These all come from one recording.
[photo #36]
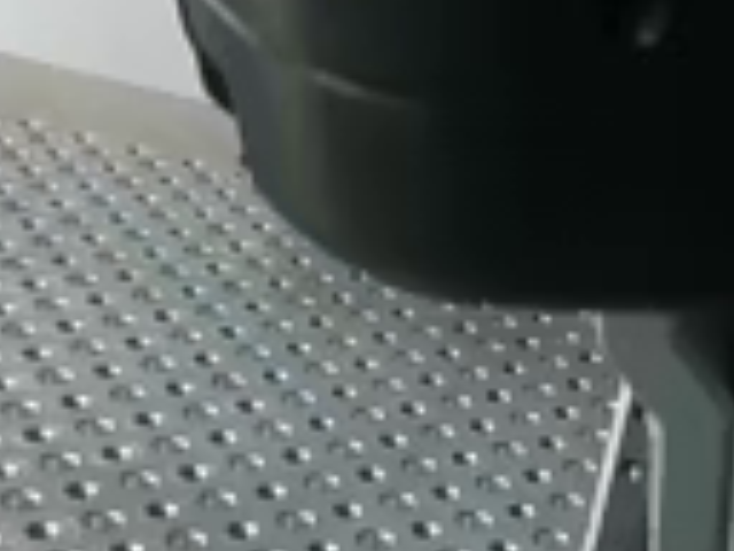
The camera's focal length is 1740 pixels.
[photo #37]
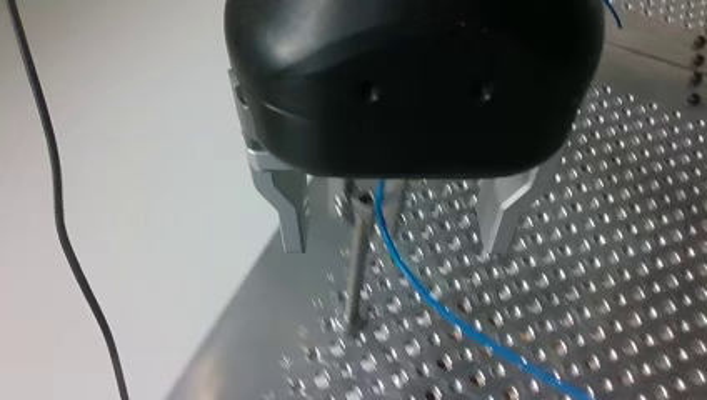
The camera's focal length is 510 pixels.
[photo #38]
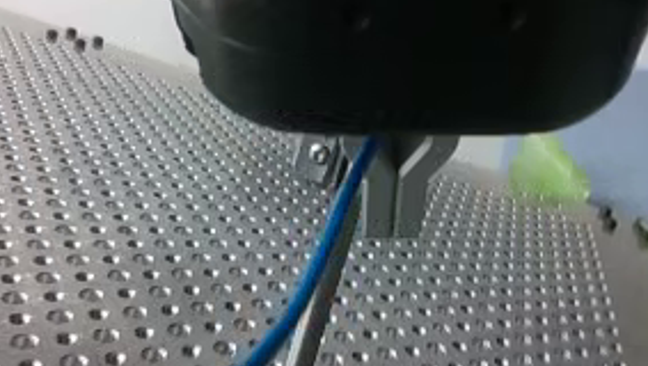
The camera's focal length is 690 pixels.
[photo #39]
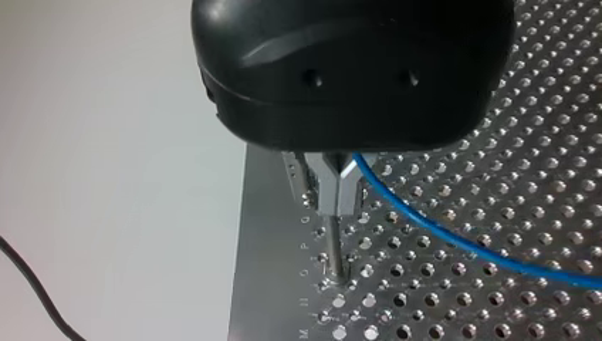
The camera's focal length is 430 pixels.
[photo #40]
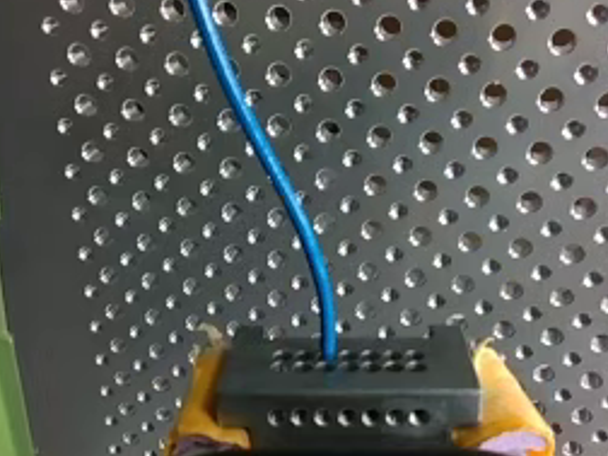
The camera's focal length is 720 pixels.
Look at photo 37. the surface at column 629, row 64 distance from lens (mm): 466
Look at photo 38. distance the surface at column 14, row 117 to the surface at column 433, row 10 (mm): 421
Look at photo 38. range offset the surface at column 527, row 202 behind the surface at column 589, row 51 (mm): 484
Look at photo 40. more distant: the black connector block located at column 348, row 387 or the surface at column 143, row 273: surface at column 143, row 273
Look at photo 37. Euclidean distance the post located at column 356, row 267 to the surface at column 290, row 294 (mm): 80
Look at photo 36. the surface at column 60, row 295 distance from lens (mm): 525
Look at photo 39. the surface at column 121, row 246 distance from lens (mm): 324
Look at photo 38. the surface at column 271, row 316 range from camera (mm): 307
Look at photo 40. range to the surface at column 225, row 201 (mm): 310
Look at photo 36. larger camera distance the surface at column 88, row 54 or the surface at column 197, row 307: surface at column 88, row 54
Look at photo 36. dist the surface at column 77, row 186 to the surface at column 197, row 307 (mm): 97
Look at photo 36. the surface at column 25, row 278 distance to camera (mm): 533
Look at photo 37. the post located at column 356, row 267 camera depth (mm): 251
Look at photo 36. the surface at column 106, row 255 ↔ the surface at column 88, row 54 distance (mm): 668
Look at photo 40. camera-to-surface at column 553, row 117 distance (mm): 264
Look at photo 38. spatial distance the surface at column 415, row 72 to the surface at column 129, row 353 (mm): 205
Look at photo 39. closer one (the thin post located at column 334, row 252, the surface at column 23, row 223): thin post located at column 334, row 252
